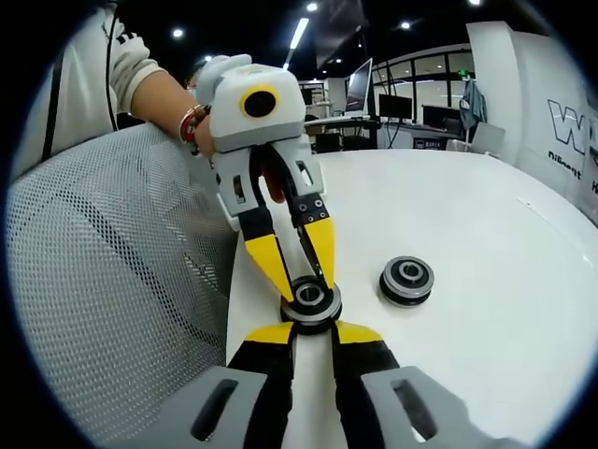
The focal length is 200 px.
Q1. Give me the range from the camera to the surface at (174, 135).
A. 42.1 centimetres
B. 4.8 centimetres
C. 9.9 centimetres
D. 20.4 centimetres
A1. D.

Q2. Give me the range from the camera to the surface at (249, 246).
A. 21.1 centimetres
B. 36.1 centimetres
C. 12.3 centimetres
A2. C.

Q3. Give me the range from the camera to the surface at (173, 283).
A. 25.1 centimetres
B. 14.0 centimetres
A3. B.

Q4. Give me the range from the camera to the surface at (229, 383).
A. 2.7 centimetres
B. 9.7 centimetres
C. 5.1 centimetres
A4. C.

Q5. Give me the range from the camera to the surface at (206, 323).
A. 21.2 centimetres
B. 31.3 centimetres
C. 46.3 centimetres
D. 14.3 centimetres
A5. D.

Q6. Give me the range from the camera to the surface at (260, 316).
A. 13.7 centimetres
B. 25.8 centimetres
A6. A.

